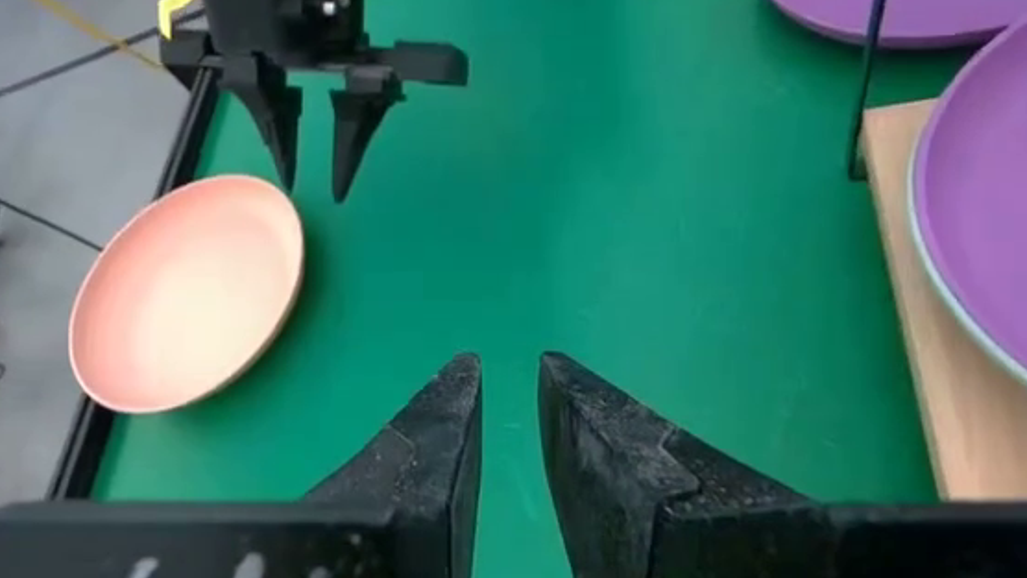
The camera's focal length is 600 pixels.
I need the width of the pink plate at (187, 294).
Something like 19.5 cm.
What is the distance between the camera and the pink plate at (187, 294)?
The depth is 46.7 cm.
